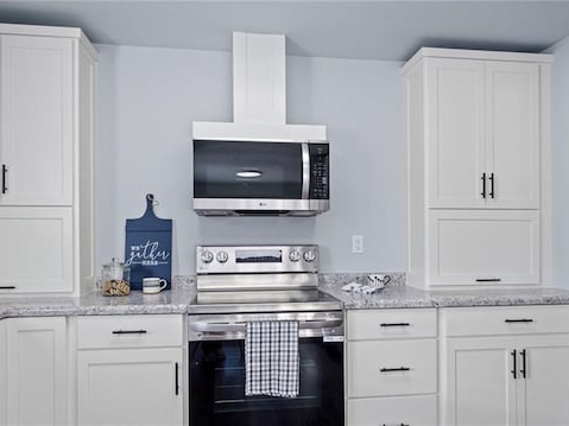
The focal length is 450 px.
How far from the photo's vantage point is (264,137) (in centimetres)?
237

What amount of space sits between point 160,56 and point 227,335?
167 cm

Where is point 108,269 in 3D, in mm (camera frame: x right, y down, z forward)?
(-942, 306, 2390)

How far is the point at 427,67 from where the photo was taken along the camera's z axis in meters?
2.51

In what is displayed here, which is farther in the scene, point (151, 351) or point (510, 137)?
point (510, 137)

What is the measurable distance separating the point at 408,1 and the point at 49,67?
1.79 meters

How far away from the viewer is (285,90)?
259 cm

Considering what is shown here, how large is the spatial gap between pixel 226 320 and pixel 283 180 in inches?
30.2

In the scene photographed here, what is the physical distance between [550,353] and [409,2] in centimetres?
186

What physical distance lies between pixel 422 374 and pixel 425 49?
173cm

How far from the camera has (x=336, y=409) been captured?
2064mm

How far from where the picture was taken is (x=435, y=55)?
2.51m

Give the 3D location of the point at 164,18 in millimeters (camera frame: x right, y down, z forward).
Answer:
(-609, -988, 2266)

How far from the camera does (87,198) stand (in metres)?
2.43

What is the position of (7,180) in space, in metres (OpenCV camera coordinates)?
(-1.37, -0.16, 2.21)

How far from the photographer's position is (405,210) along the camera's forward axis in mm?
2790

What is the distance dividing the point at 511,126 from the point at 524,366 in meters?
1.31

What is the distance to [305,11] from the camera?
2.19 meters

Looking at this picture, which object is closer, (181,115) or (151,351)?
(151,351)

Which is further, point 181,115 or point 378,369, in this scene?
point 181,115

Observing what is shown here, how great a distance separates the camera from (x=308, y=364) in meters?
2.07
